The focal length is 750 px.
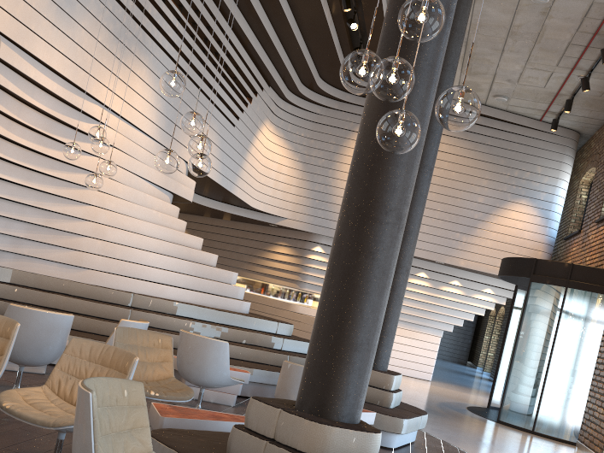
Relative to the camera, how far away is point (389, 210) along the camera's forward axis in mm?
4161

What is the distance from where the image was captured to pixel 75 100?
767cm

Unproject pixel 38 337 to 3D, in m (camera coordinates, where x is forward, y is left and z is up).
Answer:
(5.80, 2.10, -0.87)

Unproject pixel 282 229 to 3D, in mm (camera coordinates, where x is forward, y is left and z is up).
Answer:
(17213, 453, -75)

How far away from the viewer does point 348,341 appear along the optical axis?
4082 mm

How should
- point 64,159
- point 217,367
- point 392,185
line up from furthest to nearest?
point 64,159, point 217,367, point 392,185

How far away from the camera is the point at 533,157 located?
16924mm

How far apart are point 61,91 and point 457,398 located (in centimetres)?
1067

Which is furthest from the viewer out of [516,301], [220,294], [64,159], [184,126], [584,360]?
[516,301]

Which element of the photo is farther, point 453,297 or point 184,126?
point 453,297

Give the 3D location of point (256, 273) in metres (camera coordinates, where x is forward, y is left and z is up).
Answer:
(17.85, 1.08, -1.13)

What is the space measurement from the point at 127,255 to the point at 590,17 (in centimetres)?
748

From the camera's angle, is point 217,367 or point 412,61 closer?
point 412,61

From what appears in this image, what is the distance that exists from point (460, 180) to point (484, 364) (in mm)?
12940

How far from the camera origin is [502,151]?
55.4ft

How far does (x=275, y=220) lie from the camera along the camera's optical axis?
16411mm

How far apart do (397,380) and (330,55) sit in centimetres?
775

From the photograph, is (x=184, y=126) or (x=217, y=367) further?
(x=217, y=367)

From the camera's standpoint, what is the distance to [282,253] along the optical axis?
17.6m

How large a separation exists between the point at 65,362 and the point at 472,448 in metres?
5.99

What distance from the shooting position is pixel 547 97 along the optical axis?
15297 millimetres

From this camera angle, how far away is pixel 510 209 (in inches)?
662

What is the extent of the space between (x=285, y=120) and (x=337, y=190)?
1864 mm
